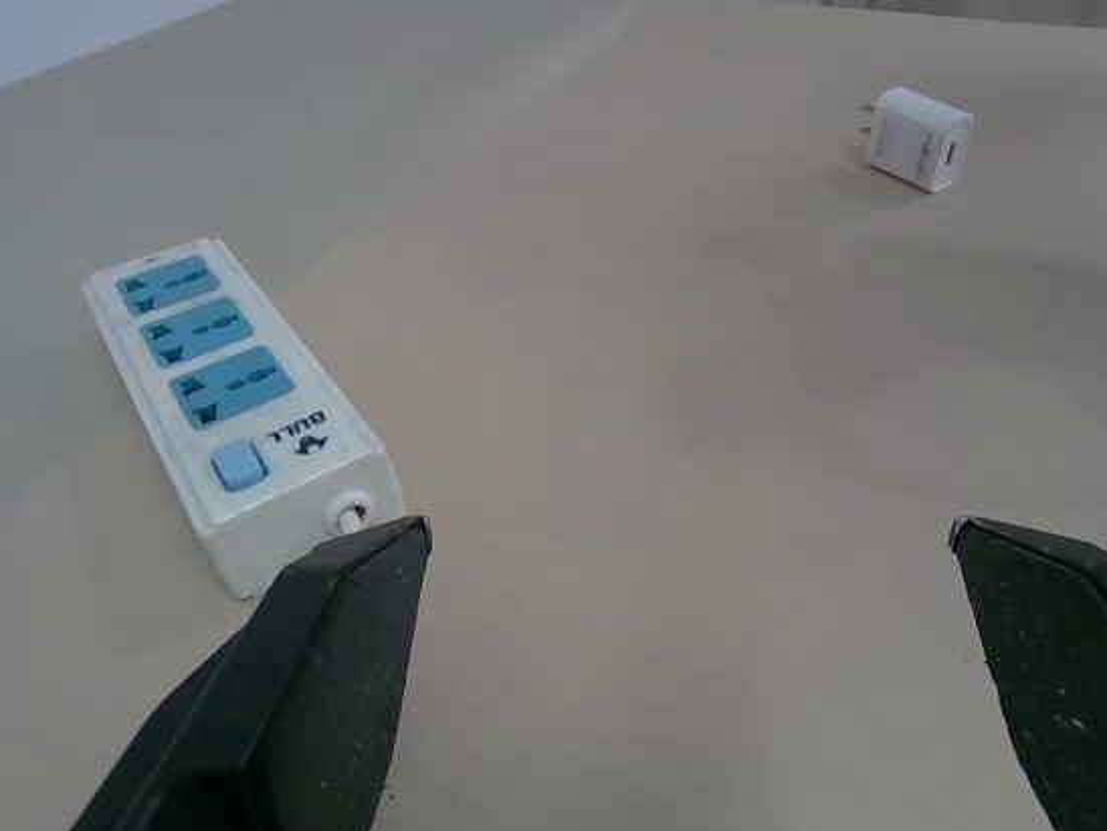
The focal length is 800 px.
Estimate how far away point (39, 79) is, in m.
0.575
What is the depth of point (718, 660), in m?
0.215
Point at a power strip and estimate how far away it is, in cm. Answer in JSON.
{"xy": [277, 470], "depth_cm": 21.4}
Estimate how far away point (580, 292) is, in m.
0.343
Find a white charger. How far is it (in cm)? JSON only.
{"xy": [920, 136], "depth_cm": 39.0}
